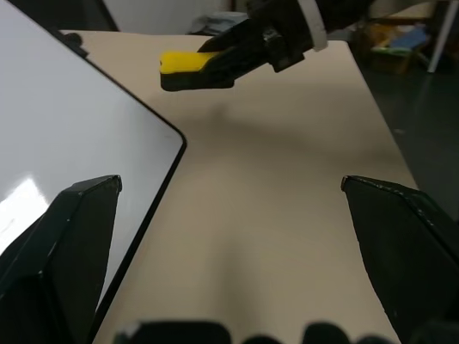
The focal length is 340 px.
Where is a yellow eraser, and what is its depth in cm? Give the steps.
Location: (175, 62)
Endpoints: (161, 62), (206, 62)
Apparent span = 206 - 161 = 45 px
Actual span ≈ 3.8 cm
Distance = focal length × actual span / apparent span = 340 × 3.8 / 45 = 28.7 cm
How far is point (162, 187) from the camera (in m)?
0.233
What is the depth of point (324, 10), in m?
0.253
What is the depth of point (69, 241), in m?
0.065
